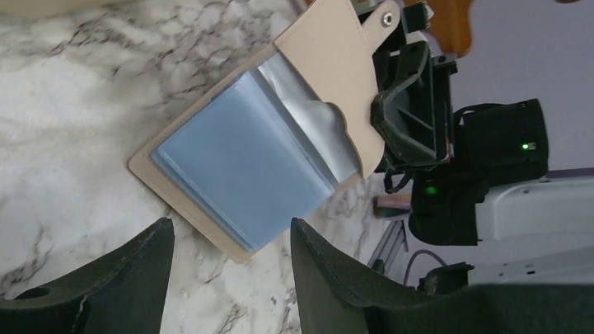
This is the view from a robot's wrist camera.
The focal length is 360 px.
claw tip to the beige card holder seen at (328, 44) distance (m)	0.116
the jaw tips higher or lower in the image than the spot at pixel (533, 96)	lower
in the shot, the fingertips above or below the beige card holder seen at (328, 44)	below
